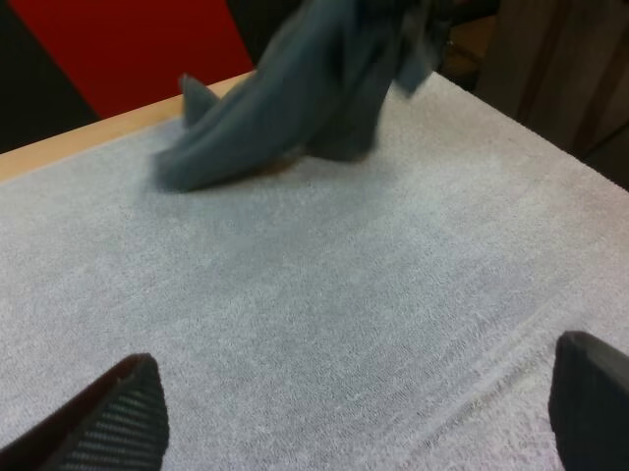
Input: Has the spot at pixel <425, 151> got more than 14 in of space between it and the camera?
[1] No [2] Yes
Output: [2]
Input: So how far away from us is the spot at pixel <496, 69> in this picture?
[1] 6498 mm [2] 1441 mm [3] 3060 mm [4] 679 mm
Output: [2]
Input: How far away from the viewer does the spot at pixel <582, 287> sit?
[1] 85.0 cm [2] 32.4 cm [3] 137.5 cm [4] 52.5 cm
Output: [4]
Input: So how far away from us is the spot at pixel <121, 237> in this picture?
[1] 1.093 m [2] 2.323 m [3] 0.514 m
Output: [3]
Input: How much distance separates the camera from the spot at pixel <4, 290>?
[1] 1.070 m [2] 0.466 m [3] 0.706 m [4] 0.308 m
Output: [2]
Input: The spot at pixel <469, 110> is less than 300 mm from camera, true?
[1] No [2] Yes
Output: [1]
